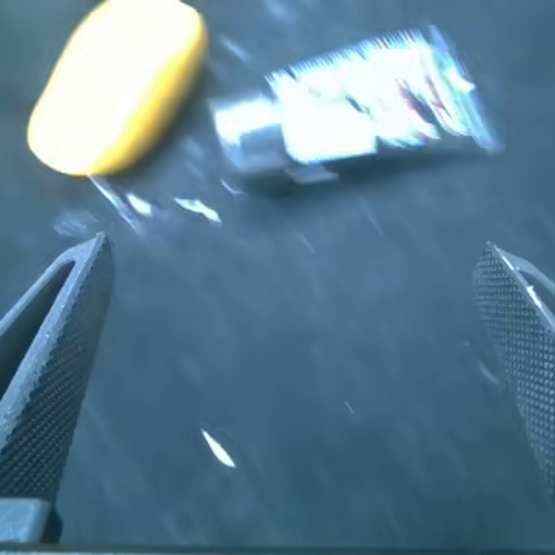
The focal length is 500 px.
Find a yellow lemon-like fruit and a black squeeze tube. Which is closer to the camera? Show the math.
Yellow lemon-like fruit: pixel (127, 67), depth ≈ 27.5 cm
Black squeeze tube: pixel (264, 168), depth ≈ 24.7 cm
Compare the depths: 24.7 < 27.5
Closer to the camera: black squeeze tube
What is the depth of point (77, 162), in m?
0.288
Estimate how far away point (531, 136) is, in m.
0.245
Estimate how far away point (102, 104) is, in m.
0.277
